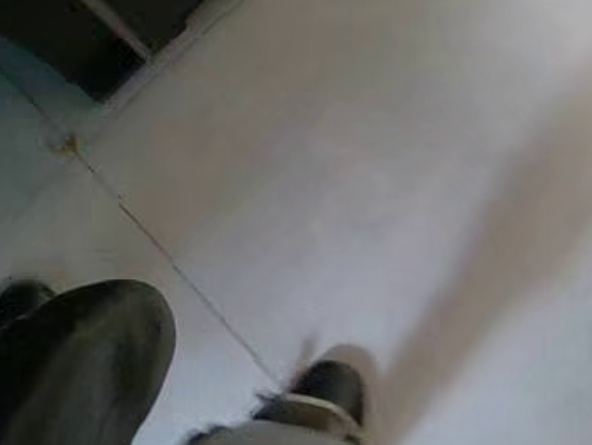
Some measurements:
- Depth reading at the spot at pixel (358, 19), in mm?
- 632 mm
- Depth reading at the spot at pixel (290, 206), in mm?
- 625 mm
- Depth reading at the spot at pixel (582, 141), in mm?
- 610 mm
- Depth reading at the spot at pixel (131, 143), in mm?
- 633 mm
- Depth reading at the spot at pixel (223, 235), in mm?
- 626 mm
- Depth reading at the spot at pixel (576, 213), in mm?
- 607 mm
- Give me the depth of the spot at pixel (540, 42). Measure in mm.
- 617 mm
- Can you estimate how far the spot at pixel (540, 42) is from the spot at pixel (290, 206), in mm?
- 274 mm
